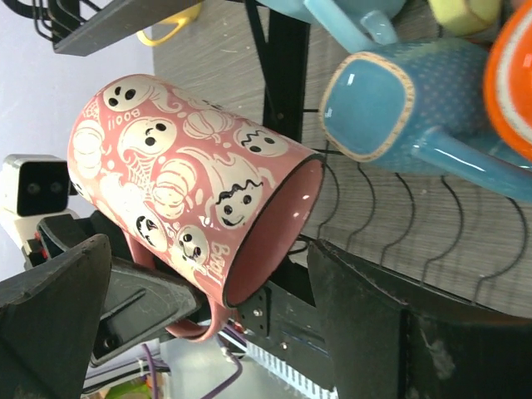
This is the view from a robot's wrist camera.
Operator: If I crop the image to keep only what lies right of the gripper, will the light blue mug at (405, 120) still be in the crop?
Robot: yes
Operator: Scanning sideways across the image, starting from which edge, right or left, would the light blue mug at (405, 120) turn up sooner?
Robot: right
Operator: Tearing strips off a print of this image starting at its bottom, which of the pale pink mug at (204, 183) or the light blue mug at (405, 120) is torn away first?
Robot: the pale pink mug
